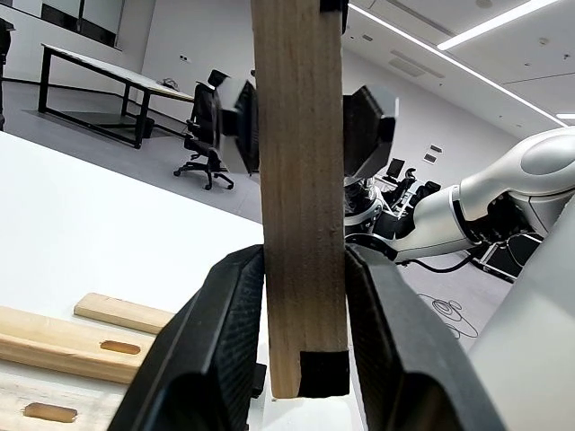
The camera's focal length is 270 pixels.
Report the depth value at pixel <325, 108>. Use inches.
Approximately 3.3in.
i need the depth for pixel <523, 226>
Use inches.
Around 11.9in.
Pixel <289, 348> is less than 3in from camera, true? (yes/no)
no
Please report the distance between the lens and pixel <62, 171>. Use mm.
Depth: 508mm.
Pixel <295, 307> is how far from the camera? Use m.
Maybe 0.093m.
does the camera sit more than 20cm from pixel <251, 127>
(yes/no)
no
